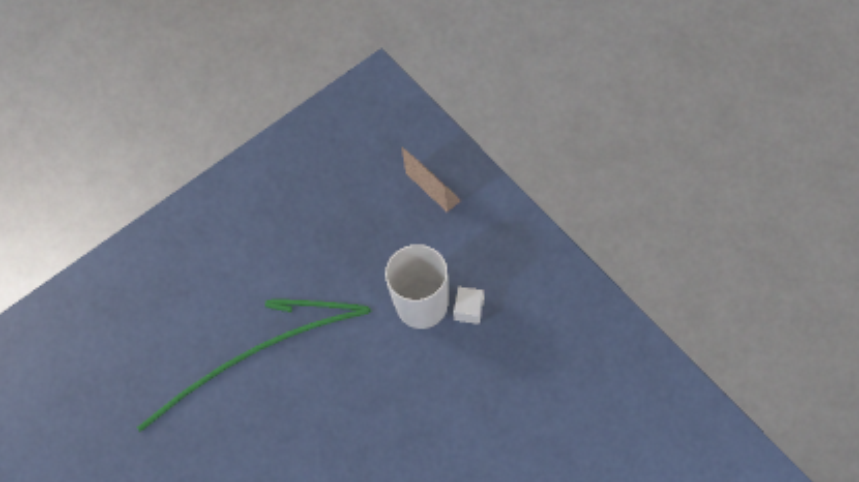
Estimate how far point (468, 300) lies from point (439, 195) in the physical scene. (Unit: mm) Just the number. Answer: 129
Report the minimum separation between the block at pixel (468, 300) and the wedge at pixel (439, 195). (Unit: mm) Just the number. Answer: 102
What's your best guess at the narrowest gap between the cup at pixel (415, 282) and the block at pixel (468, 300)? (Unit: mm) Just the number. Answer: 8
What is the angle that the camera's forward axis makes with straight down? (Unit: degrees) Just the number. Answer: 26
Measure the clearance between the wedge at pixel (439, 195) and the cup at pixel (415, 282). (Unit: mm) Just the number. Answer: 84
